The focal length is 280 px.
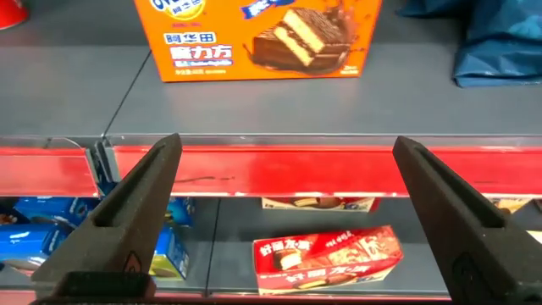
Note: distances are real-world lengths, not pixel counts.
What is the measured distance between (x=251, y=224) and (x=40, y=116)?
0.431 m

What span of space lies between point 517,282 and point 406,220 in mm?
584

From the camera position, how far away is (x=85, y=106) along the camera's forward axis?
0.740 ft

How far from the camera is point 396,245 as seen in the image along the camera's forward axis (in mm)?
452

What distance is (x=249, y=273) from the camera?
0.525 m

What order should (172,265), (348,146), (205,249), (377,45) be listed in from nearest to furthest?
(348,146) < (377,45) < (172,265) < (205,249)

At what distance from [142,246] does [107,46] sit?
275 mm

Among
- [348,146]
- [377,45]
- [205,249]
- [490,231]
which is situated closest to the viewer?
[490,231]

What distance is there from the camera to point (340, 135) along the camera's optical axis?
0.659ft

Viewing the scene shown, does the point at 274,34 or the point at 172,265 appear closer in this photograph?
the point at 274,34

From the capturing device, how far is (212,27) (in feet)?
0.688

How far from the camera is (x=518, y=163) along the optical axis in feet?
0.652

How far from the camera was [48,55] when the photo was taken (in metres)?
0.275

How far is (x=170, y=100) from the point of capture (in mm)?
228

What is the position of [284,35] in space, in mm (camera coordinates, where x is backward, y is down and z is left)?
(-216, -91, -10)

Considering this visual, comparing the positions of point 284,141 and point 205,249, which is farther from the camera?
point 205,249

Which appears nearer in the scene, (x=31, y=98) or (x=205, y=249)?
(x=31, y=98)

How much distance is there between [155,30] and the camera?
0.688 ft

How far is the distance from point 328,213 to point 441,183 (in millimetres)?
523

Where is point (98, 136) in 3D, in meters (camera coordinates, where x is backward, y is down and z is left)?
(-0.204, -0.011, 0.127)

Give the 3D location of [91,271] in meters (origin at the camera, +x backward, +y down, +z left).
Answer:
(-0.062, 0.027, 0.040)

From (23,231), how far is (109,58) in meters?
0.378
